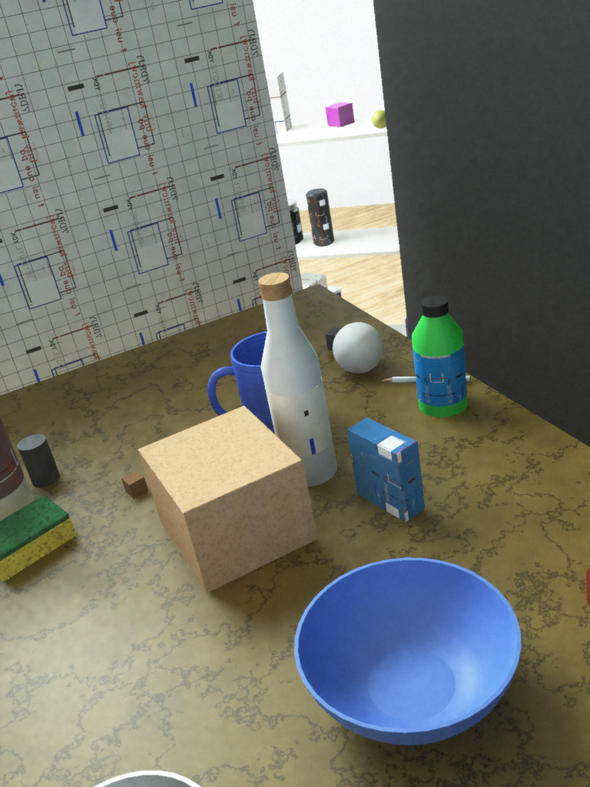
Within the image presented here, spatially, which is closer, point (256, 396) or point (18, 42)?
point (256, 396)

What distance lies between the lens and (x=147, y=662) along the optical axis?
69.8 centimetres

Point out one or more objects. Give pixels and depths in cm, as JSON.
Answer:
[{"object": "bowl", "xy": [408, 649], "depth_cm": 65.7}, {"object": "box", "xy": [386, 468], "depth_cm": 78.2}]

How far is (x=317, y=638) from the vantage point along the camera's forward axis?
64.1cm

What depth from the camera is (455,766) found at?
567mm

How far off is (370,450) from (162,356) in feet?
1.701

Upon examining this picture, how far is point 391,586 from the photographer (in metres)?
0.676

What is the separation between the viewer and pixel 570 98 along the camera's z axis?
933 millimetres

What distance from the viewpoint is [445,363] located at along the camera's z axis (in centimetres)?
91.3

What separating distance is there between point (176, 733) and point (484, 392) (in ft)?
1.790

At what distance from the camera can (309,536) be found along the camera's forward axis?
0.791 metres

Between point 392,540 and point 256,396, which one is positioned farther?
point 256,396

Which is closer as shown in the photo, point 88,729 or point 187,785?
point 187,785

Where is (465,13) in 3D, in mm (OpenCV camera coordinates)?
(220, -490, 1044)

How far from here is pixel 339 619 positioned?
2.171 ft

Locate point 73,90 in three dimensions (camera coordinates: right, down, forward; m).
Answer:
(-0.320, -0.437, 1.168)

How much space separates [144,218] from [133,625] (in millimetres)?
740

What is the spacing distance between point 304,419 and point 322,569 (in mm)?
158
